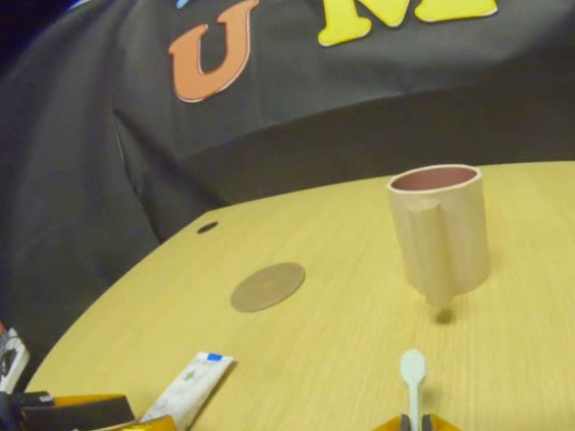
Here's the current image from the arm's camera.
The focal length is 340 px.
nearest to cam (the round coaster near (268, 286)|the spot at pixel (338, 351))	spot at pixel (338, 351)
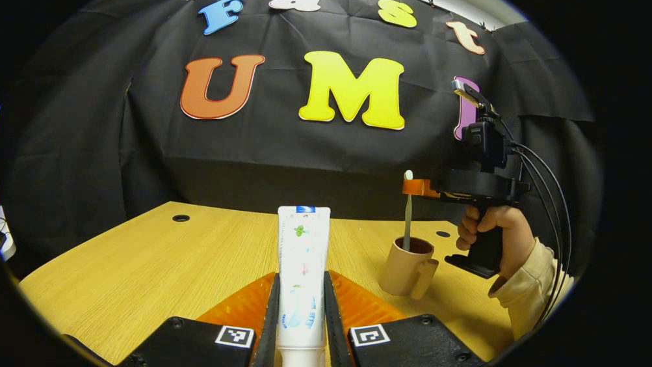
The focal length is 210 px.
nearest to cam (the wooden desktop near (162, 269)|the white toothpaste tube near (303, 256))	white toothpaste tube
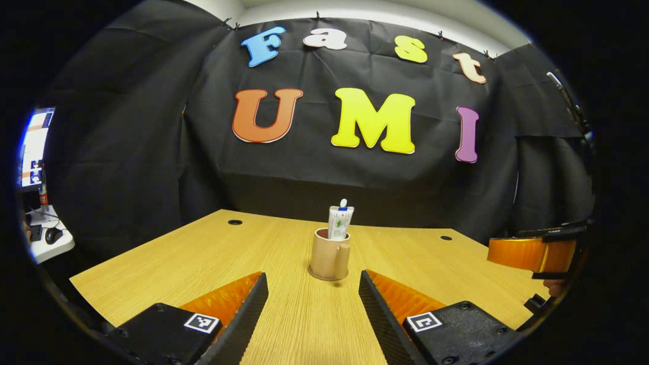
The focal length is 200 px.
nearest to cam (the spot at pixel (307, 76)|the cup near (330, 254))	cup near (330, 254)
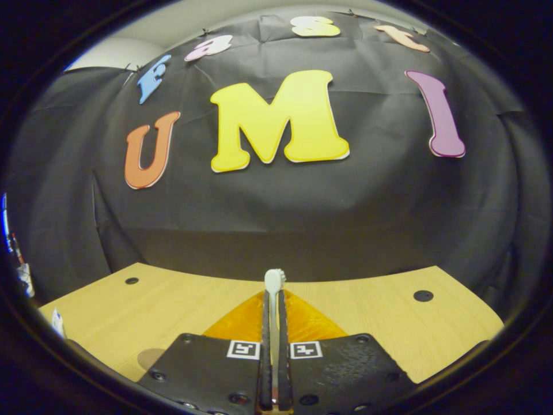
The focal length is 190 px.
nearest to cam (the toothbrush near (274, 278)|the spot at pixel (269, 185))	toothbrush near (274, 278)
